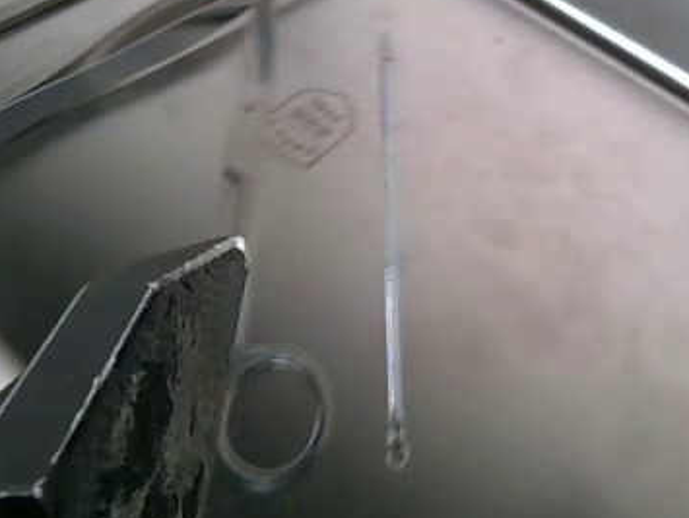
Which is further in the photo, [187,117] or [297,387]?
[187,117]

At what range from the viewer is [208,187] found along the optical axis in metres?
0.175

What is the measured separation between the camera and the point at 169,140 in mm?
183

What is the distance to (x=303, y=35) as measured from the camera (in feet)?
0.648

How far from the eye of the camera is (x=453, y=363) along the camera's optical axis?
0.149 metres

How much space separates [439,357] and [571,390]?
0.027 m

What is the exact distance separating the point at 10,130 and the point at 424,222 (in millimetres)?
99

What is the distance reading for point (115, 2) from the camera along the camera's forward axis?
0.210 meters

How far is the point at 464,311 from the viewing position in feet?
0.509

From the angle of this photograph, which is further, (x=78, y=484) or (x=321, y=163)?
(x=321, y=163)

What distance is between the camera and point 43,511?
5.9 centimetres

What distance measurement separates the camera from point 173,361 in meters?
0.077

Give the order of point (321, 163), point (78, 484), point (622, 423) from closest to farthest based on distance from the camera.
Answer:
point (78, 484), point (622, 423), point (321, 163)

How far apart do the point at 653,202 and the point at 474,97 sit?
5.0cm

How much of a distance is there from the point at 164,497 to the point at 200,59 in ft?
0.468

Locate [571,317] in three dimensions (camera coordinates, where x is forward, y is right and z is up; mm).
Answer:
(155, 47, -12)

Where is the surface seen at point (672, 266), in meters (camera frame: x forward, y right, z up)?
(0.160, 0.072, -0.002)

